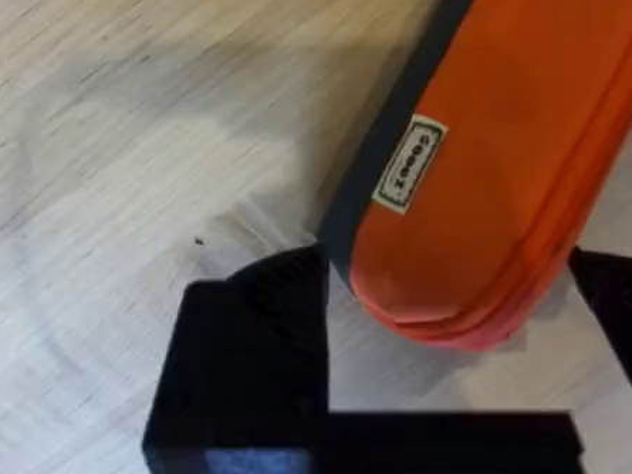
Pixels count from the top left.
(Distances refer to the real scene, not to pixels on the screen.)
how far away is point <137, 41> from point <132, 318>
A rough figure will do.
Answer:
13 cm.
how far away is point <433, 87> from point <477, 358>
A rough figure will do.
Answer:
15 cm.
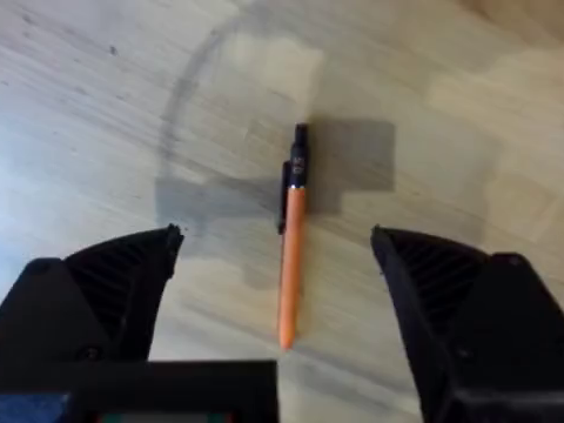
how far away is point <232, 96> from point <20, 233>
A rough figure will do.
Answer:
16 cm.
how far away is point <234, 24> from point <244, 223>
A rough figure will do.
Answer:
11 cm.
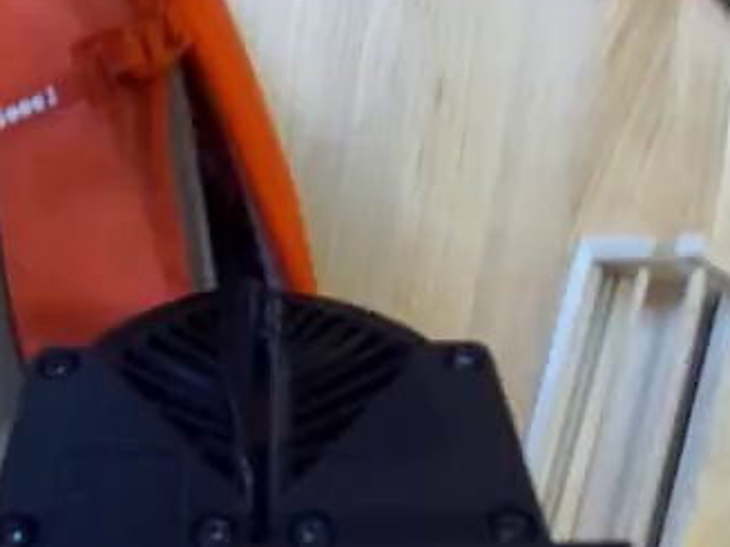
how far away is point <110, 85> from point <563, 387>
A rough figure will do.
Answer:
26 cm.
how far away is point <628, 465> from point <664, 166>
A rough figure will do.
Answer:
15 cm.
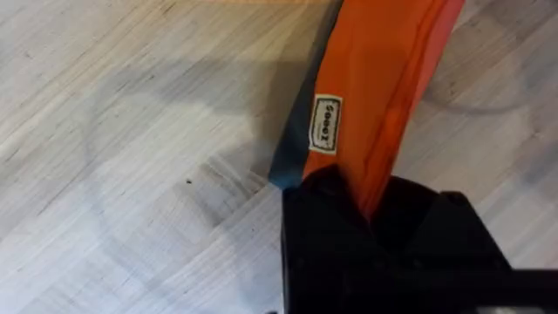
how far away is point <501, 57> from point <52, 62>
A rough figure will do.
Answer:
37 cm.
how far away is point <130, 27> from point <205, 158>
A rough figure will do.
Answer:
11 cm.
